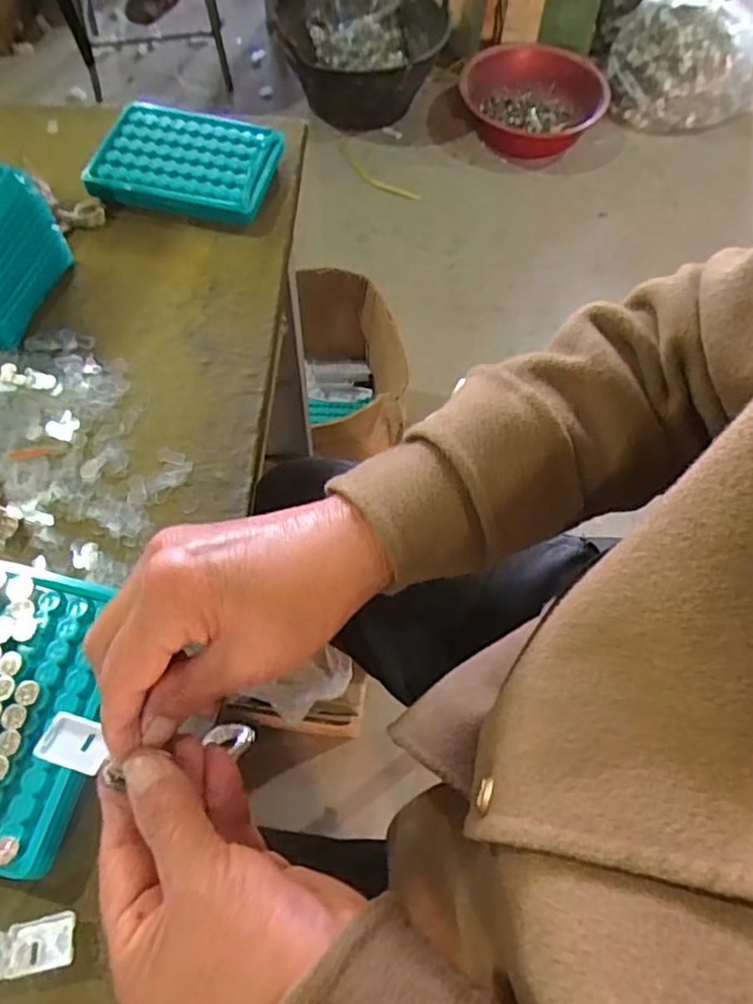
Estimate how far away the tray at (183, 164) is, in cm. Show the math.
Opposite edges: (98, 147), (273, 182)
Actual span ≈ 13.7 cm
Apparent span = sqrt((273 - 98)^2 + (182 - 147)^2) = 178 px
Focal length ≈ 650 px
Depth = focal length * actual span / apparent span = 650 * 13.7 / 178 = 50.0 cm
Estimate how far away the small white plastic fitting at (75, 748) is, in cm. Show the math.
Opposite edges: (43, 733), (108, 756)
Actual span ≈ 2.8 cm
Apparent span = sqrt((108 - 43)^2 + (756 - 733)^2) = 69 px
Depth = focal length * actual span / apparent span = 650 * 2.8 / 69 = 26.4 cm
